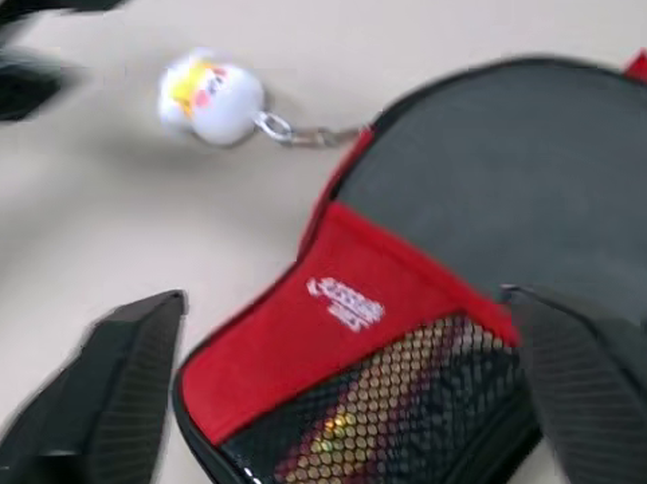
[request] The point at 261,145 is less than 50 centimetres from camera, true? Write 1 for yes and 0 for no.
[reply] 1
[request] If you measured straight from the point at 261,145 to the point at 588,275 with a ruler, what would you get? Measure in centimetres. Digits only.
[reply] 20.0
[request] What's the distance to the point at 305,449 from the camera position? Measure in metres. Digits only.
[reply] 0.184
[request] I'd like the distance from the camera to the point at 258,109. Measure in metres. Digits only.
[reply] 0.321
